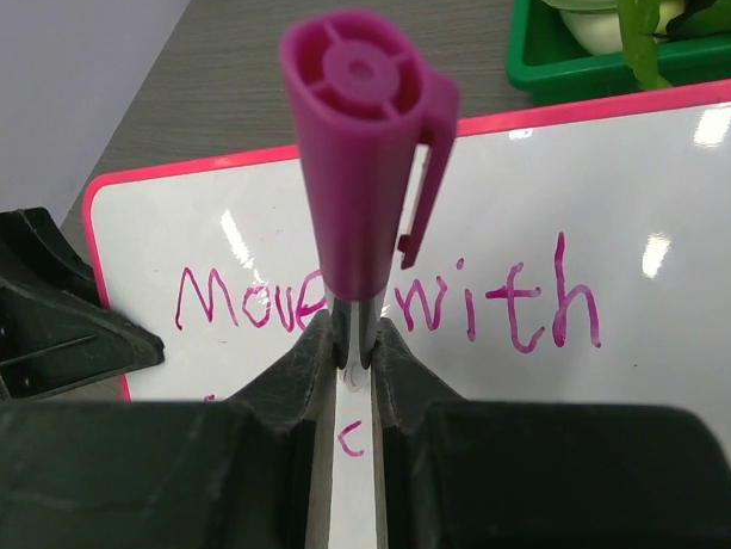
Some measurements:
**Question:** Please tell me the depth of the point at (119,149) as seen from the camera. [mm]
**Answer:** 612 millimeters

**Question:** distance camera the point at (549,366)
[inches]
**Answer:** 6.2 inches

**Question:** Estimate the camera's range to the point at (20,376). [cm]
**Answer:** 24.4 centimeters

